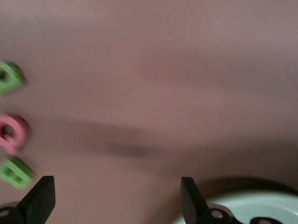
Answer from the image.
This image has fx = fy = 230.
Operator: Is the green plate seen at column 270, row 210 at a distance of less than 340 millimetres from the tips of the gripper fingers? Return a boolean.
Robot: true
